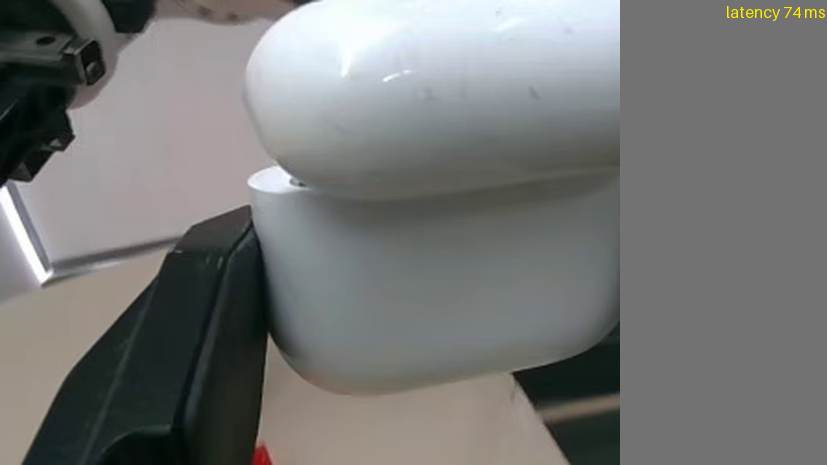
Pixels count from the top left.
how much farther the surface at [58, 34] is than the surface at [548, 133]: 149 mm
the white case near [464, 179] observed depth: 75 mm
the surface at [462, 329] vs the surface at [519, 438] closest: the surface at [462, 329]
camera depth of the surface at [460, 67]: 70 mm
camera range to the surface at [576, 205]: 83 mm
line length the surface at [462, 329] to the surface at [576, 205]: 21 mm
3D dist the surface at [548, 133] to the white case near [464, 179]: 10 mm
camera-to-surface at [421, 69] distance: 69 mm
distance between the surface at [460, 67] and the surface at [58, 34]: 182 mm
